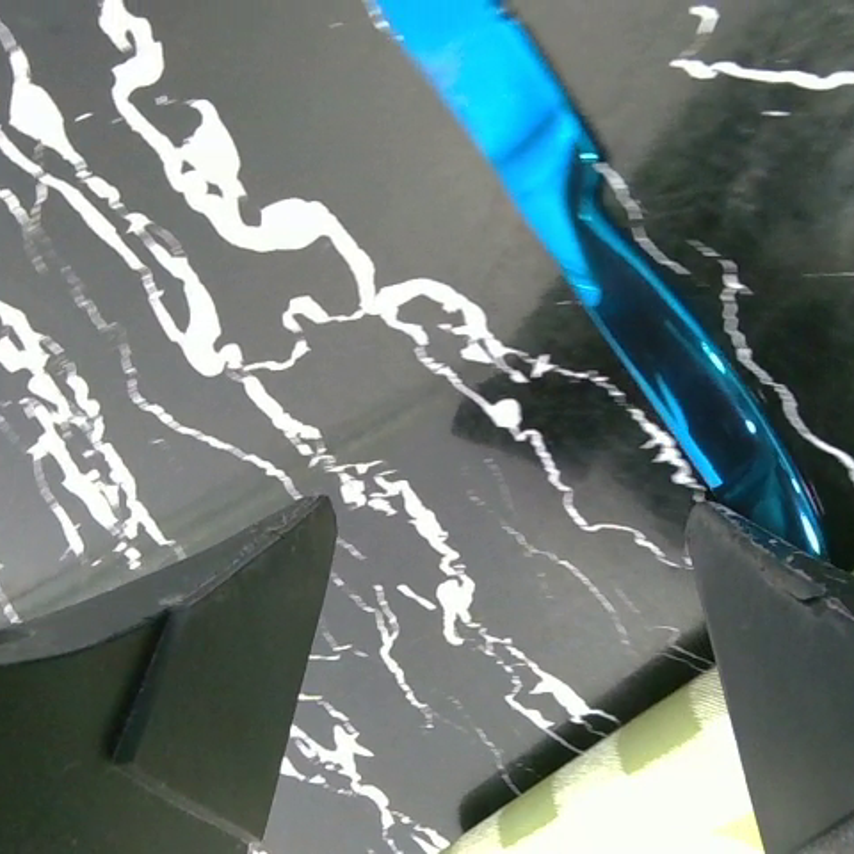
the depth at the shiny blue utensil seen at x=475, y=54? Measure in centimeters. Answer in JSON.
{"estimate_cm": 14}
